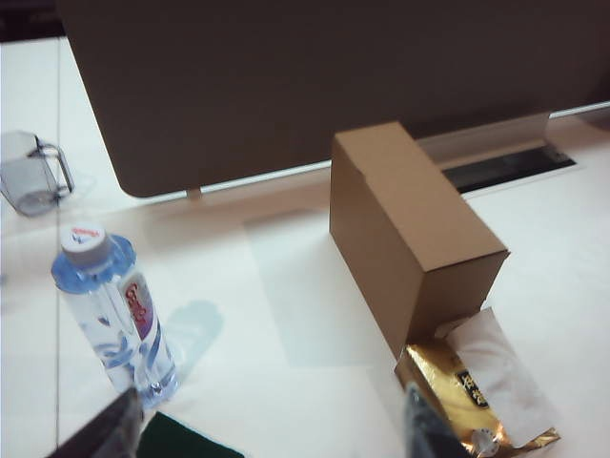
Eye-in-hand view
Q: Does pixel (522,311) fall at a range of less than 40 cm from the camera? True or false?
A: false
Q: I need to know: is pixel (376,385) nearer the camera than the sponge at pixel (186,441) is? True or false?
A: false
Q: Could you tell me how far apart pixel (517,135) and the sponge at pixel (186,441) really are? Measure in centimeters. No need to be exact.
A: 77
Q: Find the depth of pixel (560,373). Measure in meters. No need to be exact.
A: 0.51
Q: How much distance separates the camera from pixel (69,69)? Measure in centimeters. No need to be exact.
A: 102
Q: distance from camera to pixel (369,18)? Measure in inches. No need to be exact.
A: 23
